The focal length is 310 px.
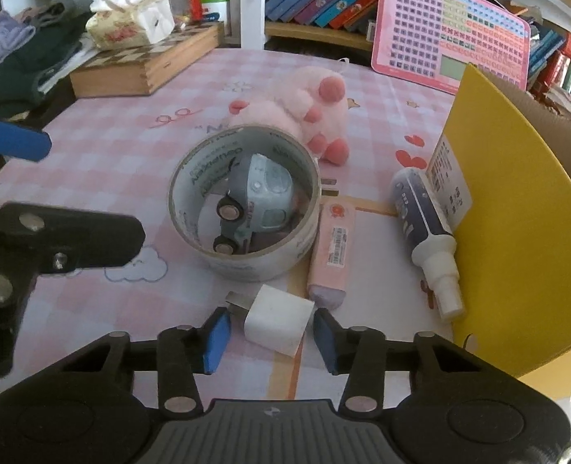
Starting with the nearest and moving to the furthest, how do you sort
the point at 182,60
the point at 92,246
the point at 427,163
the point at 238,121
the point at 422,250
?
1. the point at 92,246
2. the point at 422,250
3. the point at 238,121
4. the point at 427,163
5. the point at 182,60

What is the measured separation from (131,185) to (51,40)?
1.358 ft

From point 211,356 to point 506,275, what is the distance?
0.143 m

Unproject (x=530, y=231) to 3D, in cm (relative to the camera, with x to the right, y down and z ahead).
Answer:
(11.7, -0.1, 11.2)

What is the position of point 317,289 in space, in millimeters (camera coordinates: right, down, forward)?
(18, 32, 170)

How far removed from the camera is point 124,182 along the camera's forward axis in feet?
0.776

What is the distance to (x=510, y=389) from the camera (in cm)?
5.1

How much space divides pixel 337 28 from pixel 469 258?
1.758 ft

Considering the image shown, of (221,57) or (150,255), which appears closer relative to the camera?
(150,255)

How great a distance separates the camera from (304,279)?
18.8 centimetres

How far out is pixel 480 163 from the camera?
171 millimetres

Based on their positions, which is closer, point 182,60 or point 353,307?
point 353,307

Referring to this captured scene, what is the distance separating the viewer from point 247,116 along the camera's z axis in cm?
22.6

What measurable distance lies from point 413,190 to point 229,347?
161mm

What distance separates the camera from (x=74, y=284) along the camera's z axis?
0.556 ft

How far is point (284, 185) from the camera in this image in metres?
0.161

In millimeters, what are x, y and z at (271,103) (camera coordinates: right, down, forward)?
(-10, -100, 225)

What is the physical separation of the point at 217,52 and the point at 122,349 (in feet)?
1.780

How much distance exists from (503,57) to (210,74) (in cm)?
52.4

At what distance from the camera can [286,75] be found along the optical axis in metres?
0.234

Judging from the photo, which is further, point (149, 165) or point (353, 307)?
point (149, 165)

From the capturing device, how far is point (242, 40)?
1.587ft

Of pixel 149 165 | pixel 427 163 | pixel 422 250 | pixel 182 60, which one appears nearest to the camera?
pixel 422 250
